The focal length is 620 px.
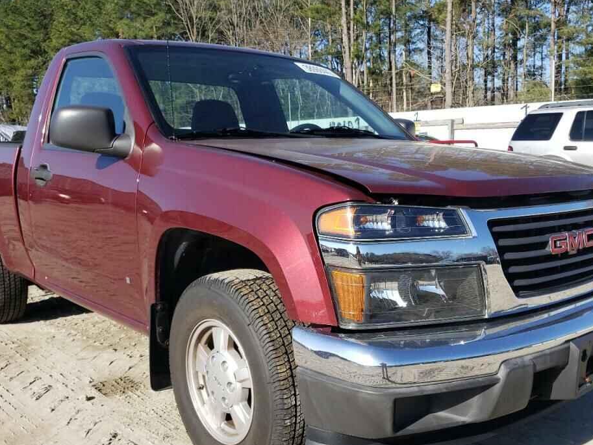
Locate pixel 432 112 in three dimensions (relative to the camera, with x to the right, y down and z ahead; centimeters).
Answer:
(577, -463, 2612)

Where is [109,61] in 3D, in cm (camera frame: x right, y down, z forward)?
(-97, -84, 334)

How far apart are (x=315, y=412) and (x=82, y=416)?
5.69 feet

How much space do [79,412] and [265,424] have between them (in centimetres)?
152

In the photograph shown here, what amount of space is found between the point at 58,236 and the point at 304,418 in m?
2.14

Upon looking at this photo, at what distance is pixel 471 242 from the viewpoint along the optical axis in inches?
80.6

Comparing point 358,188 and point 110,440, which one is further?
point 110,440

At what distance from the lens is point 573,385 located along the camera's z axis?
2130 millimetres

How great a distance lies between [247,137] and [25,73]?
64.1 meters

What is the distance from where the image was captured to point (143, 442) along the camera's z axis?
2942 millimetres

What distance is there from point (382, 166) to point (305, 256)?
546mm

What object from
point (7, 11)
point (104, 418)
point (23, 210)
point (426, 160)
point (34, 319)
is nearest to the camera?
point (426, 160)

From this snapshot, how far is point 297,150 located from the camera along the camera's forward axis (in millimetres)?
2686

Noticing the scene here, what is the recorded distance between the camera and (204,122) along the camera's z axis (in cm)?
309

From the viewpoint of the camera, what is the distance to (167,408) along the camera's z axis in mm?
3302

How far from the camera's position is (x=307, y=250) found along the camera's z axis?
2024 millimetres

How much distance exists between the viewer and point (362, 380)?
6.16 ft

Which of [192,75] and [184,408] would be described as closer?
[184,408]

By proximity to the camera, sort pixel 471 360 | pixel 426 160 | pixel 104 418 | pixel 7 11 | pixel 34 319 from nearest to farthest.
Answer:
1. pixel 471 360
2. pixel 426 160
3. pixel 104 418
4. pixel 34 319
5. pixel 7 11

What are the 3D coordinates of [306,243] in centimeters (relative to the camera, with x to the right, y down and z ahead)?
(3, 7, 203)

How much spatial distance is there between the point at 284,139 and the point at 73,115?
97 centimetres

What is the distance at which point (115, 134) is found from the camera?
300 centimetres

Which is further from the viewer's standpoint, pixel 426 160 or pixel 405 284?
pixel 426 160
